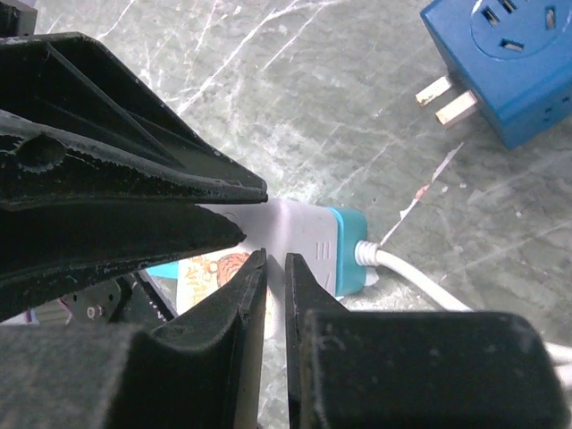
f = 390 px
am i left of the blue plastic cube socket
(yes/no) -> yes
